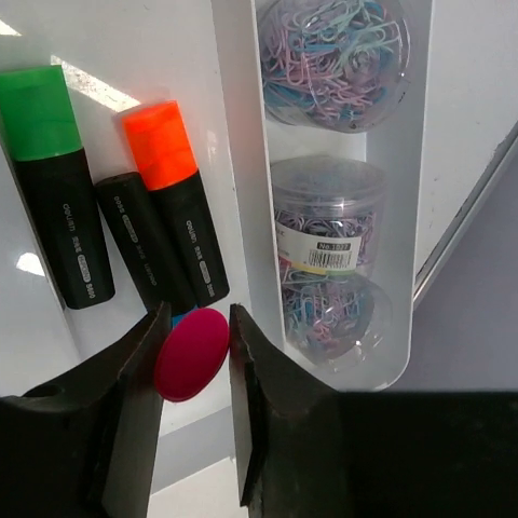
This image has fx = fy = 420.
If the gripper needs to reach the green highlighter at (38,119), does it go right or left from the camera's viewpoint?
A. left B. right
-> A
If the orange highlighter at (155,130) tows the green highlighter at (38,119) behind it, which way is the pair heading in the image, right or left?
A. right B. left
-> A
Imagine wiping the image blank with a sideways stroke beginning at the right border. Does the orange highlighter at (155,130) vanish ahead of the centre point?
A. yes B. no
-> B
